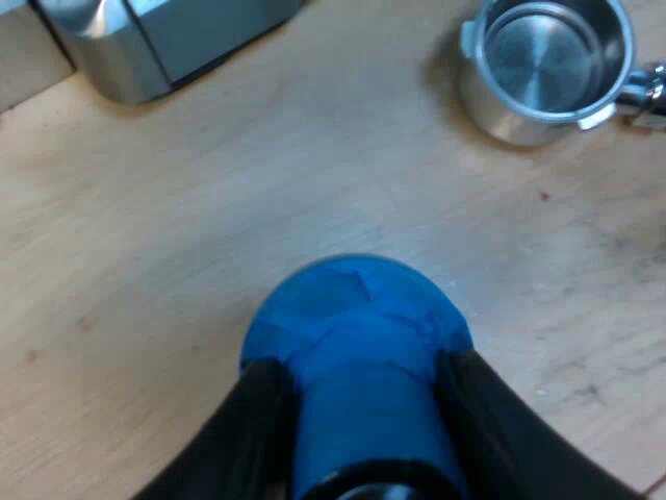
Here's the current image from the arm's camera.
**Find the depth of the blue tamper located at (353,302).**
approx. 4.8 inches

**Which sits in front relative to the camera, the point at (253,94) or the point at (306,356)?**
the point at (306,356)

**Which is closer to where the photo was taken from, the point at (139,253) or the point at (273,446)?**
the point at (273,446)

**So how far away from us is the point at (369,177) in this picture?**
approx. 10.1 inches

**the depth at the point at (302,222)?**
approx. 9.9 inches

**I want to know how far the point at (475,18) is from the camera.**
approx. 10.7 inches

